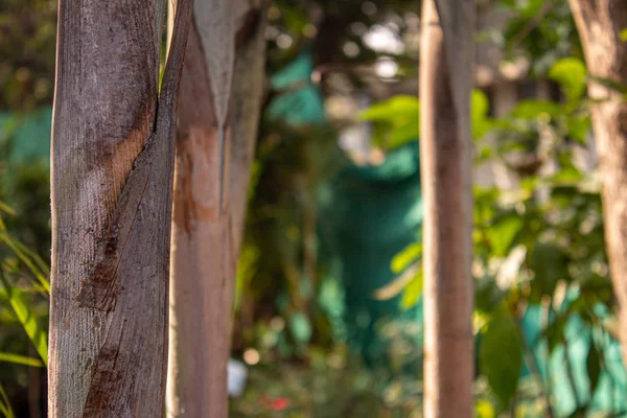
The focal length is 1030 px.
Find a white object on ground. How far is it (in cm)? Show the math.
Position in the image: (236, 377)
Edges: (236, 361), (236, 397)
Apparent size = 397 - 361 = 36 px
Physical size ~ 11.5 cm
Distance = focal length * physical size / apparent size = 1030 * 11.5 / 36 = 329.0 cm
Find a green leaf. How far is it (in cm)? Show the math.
Position in the image: (502, 356)
Edges: (501, 310), (504, 408)
Apparent size = sqrt((504 - 501)**2 + (408 - 310)**2) = 98 px
Physical size ~ 17.2 cm
Distance = focal length * physical size / apparent size = 1030 * 17.2 / 98 = 180.8 cm
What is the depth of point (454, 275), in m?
1.643
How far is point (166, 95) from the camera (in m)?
1.353
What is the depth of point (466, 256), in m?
1.648
